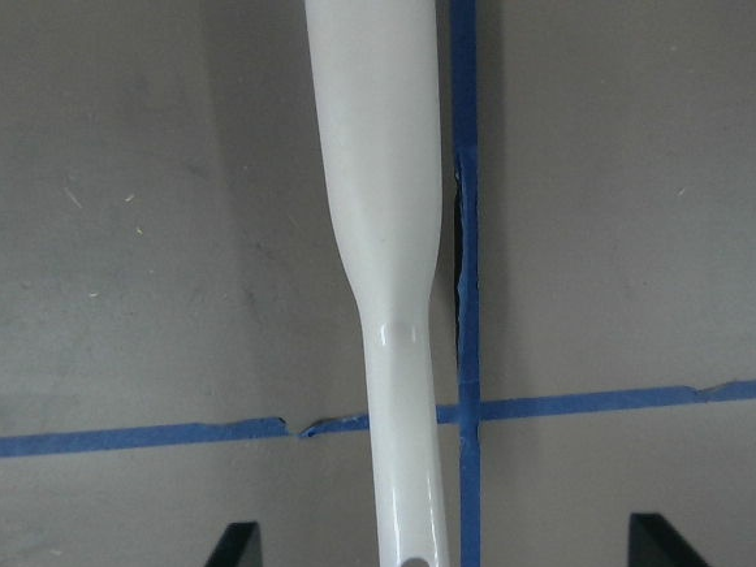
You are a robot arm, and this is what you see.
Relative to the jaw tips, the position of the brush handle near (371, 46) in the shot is higher.
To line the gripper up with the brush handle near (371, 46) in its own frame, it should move 0.020 metres to the left and 0.135 metres up.
